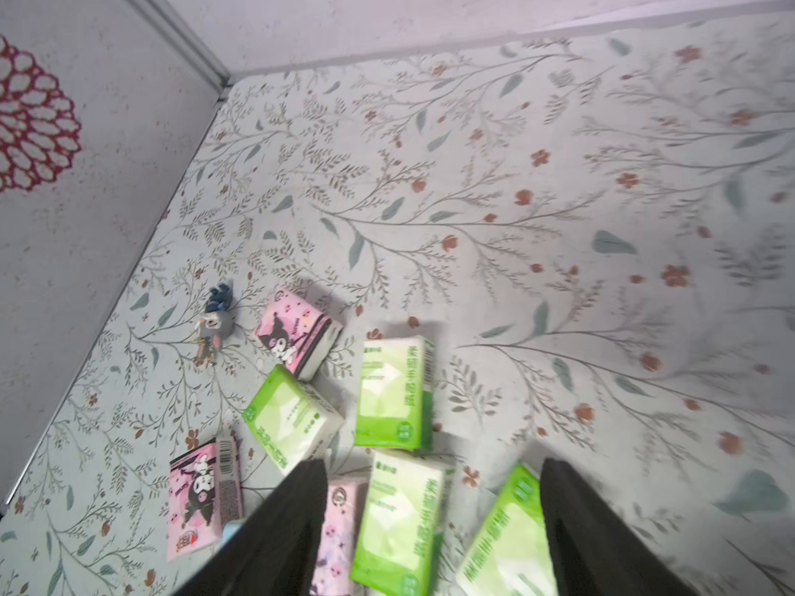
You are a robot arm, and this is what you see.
Prompt: Please estimate the fingertips' distance from the pink pack at pixel (205, 479). In millimeters, please.
Response: 273 mm from the fingertips.

Prompt: Along the gripper's forward direction, how far do the fingertips have left to the green-and-white pocket tissue pack at pixel (408, 493), in millimeters?
Response: The green-and-white pocket tissue pack at pixel (408, 493) is 76 mm ahead.

Prompt: In the approach direction, what's the distance between the fingertips and the rabbit keychain at pixel (215, 324), in millimeters?
Response: Estimated 224 mm.

Prompt: Looking down the gripper's axis, how far ahead of the tips is the green pack at pixel (394, 410), in millimeters?
Response: 116 mm from the fingertips.

